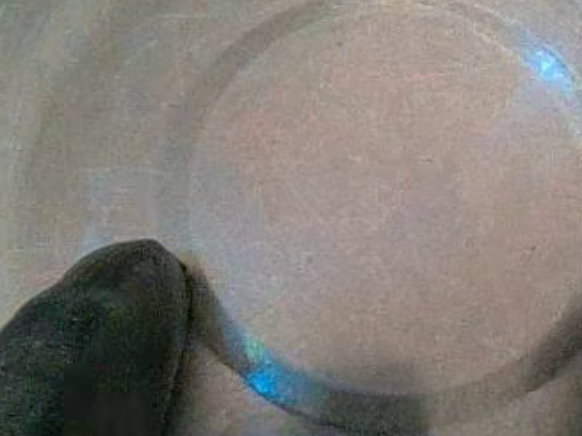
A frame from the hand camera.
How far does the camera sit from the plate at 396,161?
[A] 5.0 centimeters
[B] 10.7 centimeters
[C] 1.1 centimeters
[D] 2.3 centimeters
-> [B]
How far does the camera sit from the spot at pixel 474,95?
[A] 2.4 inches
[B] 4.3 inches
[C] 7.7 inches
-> [B]
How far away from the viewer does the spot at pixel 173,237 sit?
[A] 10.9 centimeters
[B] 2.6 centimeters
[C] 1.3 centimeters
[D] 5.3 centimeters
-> [A]
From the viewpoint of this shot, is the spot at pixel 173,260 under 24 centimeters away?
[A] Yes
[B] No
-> [A]
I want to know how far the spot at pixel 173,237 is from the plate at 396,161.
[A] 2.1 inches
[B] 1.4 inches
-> [B]
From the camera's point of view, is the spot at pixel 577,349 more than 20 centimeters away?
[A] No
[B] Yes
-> [A]
